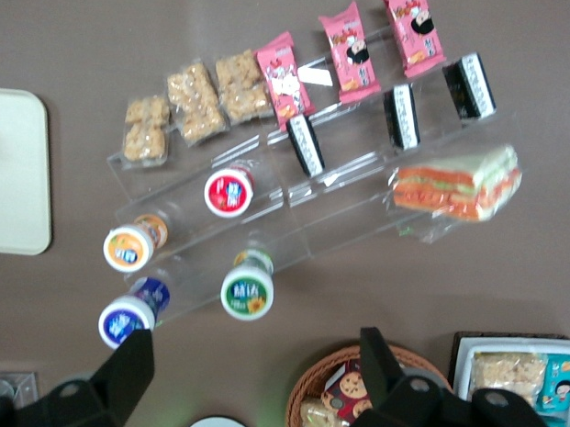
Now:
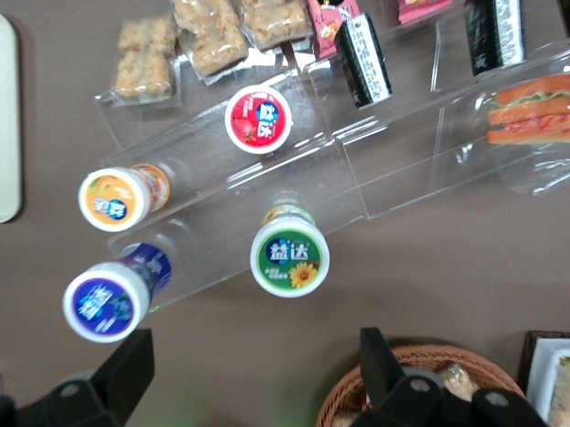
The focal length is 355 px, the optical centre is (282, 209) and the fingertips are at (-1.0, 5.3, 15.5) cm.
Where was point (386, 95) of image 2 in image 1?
[321, 170]
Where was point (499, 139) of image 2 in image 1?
[400, 202]
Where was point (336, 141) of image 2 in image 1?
[285, 204]
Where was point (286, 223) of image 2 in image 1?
[243, 272]
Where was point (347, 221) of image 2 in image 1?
[295, 259]
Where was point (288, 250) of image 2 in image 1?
[245, 290]
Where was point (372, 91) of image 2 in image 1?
[310, 168]
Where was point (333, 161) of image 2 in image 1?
[284, 217]
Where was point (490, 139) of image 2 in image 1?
[395, 201]
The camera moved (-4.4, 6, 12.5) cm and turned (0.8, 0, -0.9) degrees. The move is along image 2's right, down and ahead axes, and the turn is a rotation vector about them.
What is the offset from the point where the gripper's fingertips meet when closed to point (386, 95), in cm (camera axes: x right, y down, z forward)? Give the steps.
Same point in image 1: (321, 170)
Lens distortion: small
Corrected for the turn = (321, 170) rotated by (-0.8, 0, 0.9) degrees = (322, 176)
Parallax in y = 176 − 95 = 81 px
Pixels from centre = 176 − 209 = -33 px
Depth = (focal length × move down − pixels from centre × move ahead) ÷ parallax = (355 × 6 − (-33) × 12.5) ÷ 81 = (2130 − (-412.5)) ÷ 81 = 2542.5 ÷ 81 = 31.4 cm
Right of the camera ≈ 9.3 cm
Down from the camera ≈ -10.2 cm
From the fingertips = (right, down, depth) − fingertips = (9.3, -10.2, 31.4) − (-1.0, 5.3, 15.5) = (10.3, -15.5, 15.9) cm
Between the fingers? no
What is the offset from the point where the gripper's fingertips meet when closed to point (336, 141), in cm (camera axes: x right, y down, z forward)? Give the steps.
Same point in image 1: (285, 204)
Lens distortion: small
Corrected for the turn = (285, 204) rotated by (-0.8, 0, 0.9) degrees = (285, 209)
Parallax in y = 209 − 141 = 68 px
Pixels from centre = 209 − 209 = 0 px
Depth = (focal length × move down − pixels from centre × move ahead) ÷ parallax = (355 × 6 − 0 × 12.5) ÷ 68 = (2130 − 0) ÷ 68 = 2130 ÷ 68 = 31.3 cm
Right of the camera = (x − centre x) × depth ÷ focal length = (336 − 282) × 31.3 ÷ 355 = 4.8 cm
Down from the camera = (y − centre y) × depth ÷ focal length = (141 − 209) × 31.3 ÷ 355 = -6.0 cm
From the fingertips = (right, down, depth) − fingertips = (4.8, -6.0, 31.3) − (-1.0, 5.3, 15.5) = (5.8, -11.3, 15.8) cm
Between the fingers? no
